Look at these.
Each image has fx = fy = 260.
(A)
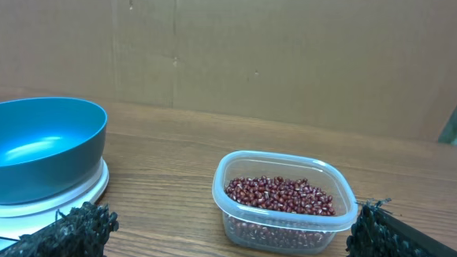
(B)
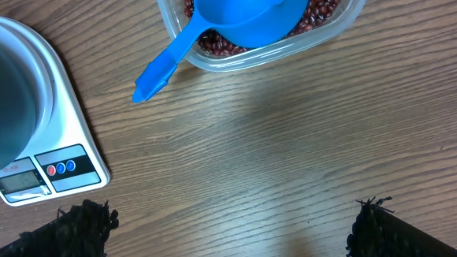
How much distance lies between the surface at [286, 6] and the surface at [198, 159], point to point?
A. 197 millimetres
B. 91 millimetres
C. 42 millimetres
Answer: A
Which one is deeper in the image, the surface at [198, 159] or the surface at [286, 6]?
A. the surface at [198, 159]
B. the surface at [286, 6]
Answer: A
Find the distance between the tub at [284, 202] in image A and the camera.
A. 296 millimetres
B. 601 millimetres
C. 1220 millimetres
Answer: A
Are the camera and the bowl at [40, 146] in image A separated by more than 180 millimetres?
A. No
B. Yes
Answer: B
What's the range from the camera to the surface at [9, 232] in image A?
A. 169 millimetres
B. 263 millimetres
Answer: B
